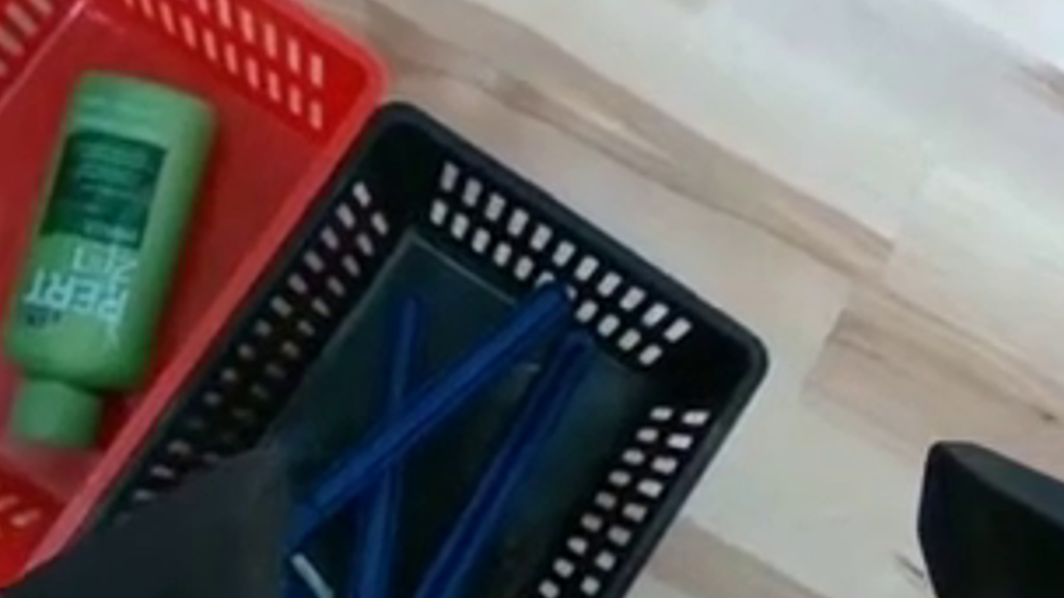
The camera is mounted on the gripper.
> To reach the green bottle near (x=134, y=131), which way would the black basket near (x=432, y=222) need to slide across the image, right or left?
left
> For the green bottle to reach the black basket near (x=432, y=222), which vertical direction in the image does it need to move?
down
> The gripper's maximum opening is 7 centimetres. Is the green bottle too wide to go between the fingers? True or false?
false
